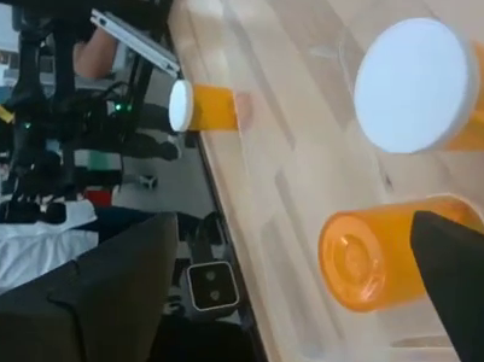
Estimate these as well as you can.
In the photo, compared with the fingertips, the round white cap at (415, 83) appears higher.
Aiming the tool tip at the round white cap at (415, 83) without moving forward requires 3.8 cm to the right and 3.5 cm up.
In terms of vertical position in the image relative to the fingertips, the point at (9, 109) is further up.
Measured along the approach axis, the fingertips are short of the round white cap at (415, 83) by 2.7 cm.
